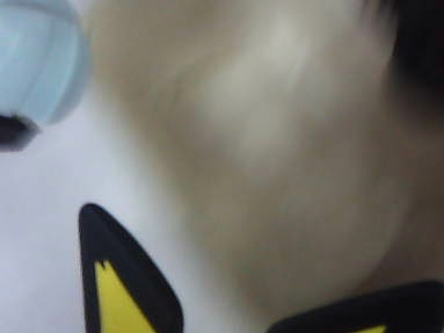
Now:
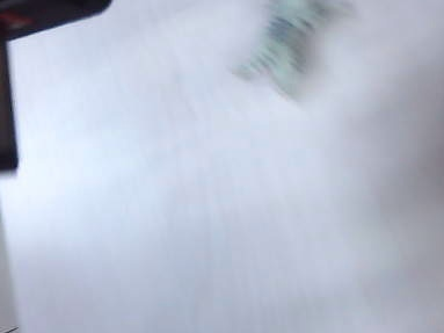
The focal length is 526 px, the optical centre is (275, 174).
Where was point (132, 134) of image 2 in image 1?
out of view
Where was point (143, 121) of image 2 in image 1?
out of view
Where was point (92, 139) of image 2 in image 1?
out of view
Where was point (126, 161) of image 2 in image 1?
out of view
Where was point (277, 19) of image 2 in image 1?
out of view
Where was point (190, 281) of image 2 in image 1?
out of view
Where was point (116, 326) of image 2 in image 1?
out of view
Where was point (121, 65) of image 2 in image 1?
out of view
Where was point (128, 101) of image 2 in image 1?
out of view
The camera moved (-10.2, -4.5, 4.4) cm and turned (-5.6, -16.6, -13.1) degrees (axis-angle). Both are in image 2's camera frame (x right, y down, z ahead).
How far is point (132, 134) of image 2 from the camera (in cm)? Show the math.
Match in image 1: out of view, so can't triangulate
Estimated depth ≈ 27.0 cm
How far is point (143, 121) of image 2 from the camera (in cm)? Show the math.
Match in image 1: out of view, so can't triangulate
Estimated depth ≈ 27.1 cm
